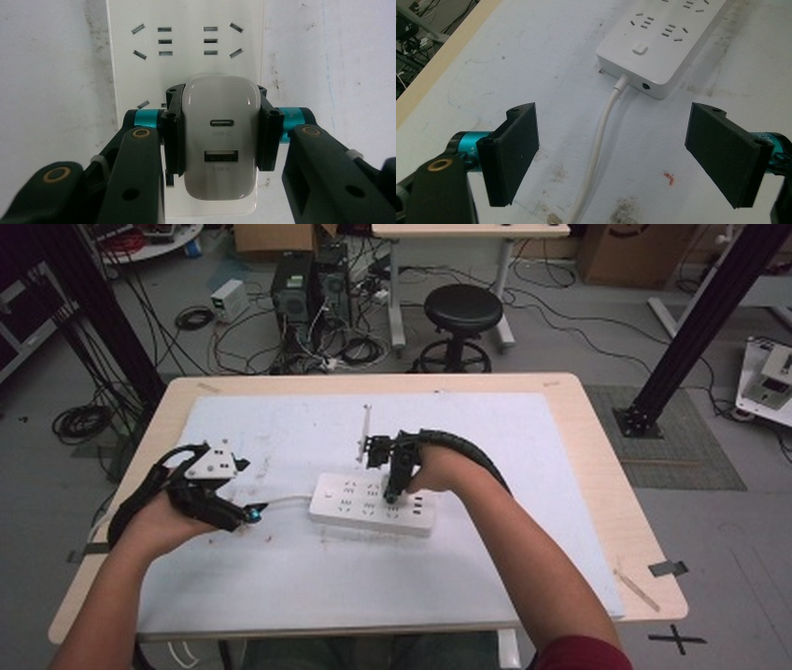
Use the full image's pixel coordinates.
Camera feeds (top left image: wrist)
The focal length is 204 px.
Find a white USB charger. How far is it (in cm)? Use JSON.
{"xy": [220, 136], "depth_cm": 9.1}
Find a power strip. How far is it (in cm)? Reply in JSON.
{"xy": [186, 42], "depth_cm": 11.1}
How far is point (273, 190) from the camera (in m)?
0.16
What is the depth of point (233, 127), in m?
0.09
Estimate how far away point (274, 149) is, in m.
0.09
